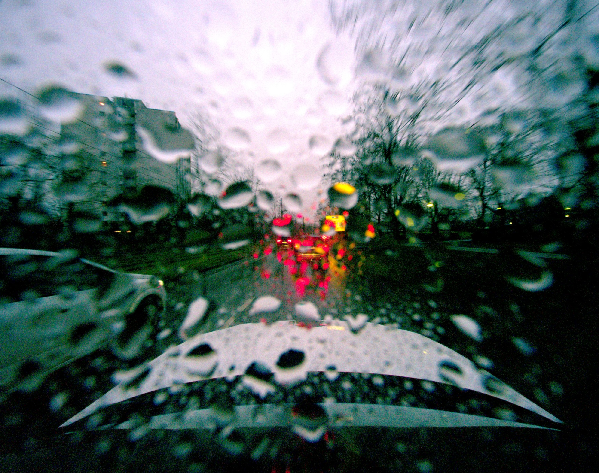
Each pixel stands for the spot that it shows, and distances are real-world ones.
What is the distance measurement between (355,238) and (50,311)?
41.0 m

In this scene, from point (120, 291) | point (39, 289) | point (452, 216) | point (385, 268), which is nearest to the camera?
point (39, 289)

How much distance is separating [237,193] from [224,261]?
10.4 metres

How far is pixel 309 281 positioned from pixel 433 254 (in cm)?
772

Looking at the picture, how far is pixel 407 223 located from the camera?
40409 mm

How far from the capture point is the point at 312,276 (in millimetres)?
11010

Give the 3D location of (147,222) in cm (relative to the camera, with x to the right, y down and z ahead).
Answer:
(-2861, -226, 4113)

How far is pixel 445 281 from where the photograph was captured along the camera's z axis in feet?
20.8

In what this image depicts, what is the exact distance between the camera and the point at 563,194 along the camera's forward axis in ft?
67.2

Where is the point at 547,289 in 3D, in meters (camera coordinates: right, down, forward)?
(5.43, 1.20, 5.00)

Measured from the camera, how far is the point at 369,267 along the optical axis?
374 inches

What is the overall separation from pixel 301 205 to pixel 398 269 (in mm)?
34721

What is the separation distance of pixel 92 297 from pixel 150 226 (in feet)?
156

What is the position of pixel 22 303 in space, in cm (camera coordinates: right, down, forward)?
(-255, 61, 203)

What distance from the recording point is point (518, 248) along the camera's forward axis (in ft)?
47.6

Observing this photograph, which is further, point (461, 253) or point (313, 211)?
point (313, 211)

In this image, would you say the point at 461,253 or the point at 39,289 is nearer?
the point at 39,289

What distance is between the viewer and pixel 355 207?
4130 cm

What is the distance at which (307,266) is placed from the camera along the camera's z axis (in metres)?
11.0

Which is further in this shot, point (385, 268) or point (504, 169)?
point (504, 169)

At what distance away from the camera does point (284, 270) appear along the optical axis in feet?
35.9

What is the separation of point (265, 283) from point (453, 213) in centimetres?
4459

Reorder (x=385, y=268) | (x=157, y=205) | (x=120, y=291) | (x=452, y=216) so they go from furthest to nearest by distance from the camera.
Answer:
(x=452, y=216)
(x=157, y=205)
(x=385, y=268)
(x=120, y=291)
